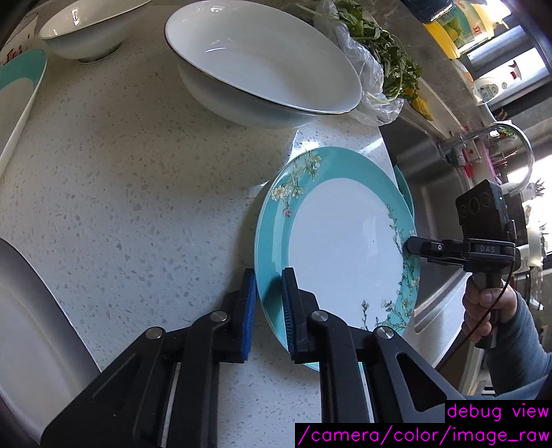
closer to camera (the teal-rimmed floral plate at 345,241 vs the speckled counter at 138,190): speckled counter
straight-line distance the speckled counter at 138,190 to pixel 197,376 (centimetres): 10.6
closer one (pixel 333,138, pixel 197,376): pixel 197,376
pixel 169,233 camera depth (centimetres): 11.1
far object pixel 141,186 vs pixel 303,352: pixel 141,186
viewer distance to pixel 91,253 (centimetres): 8.7
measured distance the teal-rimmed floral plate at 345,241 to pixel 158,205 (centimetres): 12.5
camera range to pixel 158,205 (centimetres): 11.1
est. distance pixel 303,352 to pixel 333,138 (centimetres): 19.1
